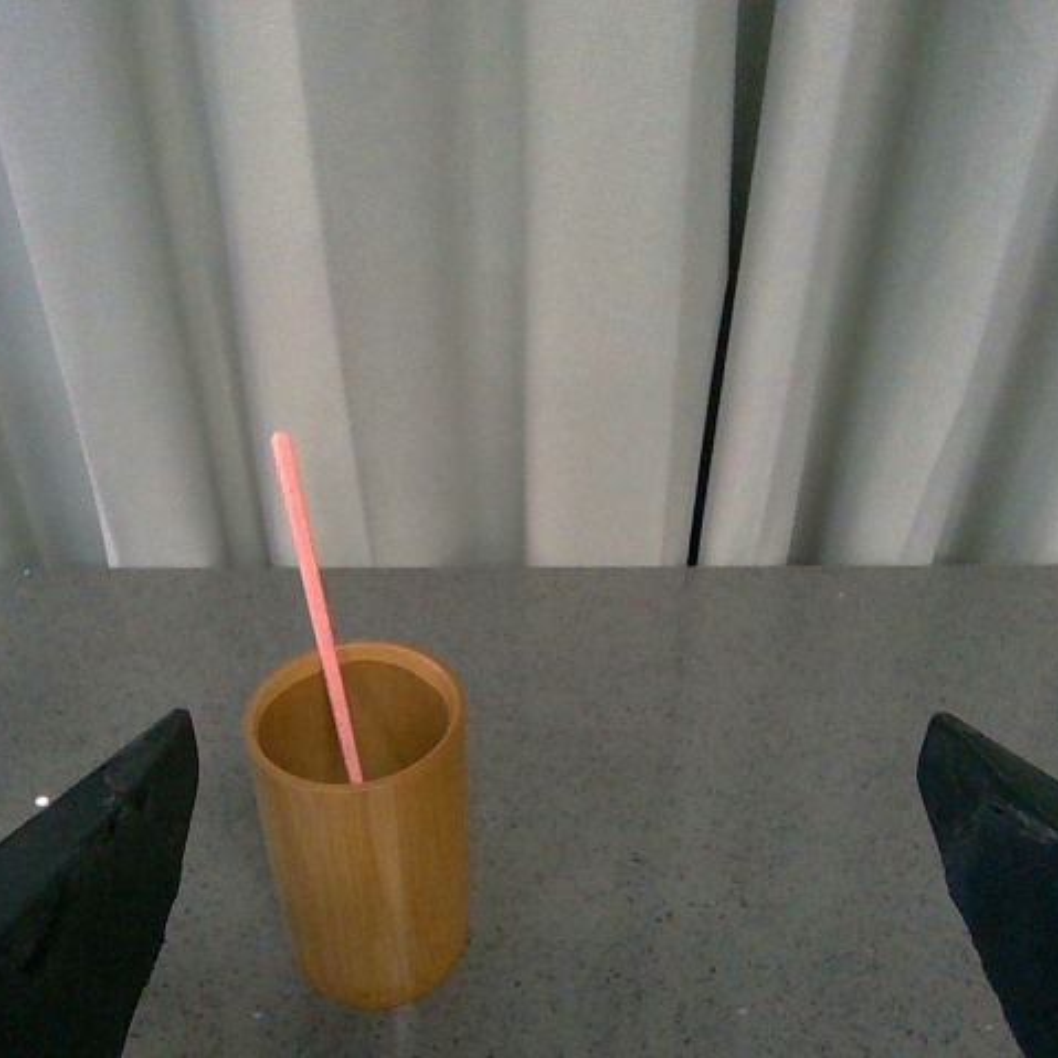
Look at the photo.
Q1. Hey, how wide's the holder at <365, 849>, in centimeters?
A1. Around 7.2 centimeters.

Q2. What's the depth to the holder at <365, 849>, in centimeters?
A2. Around 30.0 centimeters.

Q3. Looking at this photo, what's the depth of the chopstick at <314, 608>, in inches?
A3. Around 13.4 inches.

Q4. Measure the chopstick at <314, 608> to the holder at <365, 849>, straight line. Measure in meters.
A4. Around 0.092 meters.

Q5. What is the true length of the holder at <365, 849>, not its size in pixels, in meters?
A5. Around 0.145 meters.

